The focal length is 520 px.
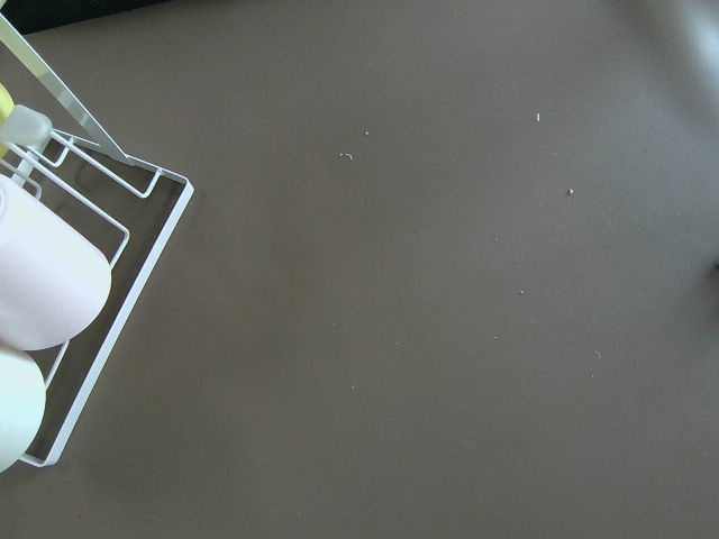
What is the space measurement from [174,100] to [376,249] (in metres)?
0.21

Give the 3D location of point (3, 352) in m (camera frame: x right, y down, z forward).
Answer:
(-0.192, 0.043, 0.281)

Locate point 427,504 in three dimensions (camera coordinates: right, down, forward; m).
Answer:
(0.046, 0.160, 0.359)

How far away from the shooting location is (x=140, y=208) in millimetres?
411

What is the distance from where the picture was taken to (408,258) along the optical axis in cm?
40.7

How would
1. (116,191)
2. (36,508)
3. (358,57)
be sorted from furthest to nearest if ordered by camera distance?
(358,57)
(116,191)
(36,508)

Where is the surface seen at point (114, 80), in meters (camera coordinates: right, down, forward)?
(-0.209, -0.163, 0.443)

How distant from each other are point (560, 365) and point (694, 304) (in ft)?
0.39

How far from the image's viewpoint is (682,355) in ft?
1.29

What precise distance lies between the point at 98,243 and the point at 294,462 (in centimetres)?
22.2

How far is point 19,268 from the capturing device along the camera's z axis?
25.1 centimetres

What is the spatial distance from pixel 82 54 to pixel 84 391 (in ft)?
0.94

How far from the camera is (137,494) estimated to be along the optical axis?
35.5cm

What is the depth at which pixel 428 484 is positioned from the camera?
0.36 metres

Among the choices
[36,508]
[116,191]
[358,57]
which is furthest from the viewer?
[358,57]

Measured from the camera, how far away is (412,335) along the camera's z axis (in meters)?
0.39

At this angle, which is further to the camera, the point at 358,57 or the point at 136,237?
the point at 358,57

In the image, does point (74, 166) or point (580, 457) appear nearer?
point (580, 457)

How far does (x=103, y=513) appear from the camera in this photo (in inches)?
13.83

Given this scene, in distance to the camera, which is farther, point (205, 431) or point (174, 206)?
point (174, 206)

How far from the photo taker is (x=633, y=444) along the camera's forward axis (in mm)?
374

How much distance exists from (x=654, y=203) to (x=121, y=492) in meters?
0.46

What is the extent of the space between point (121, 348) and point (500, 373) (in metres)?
0.28
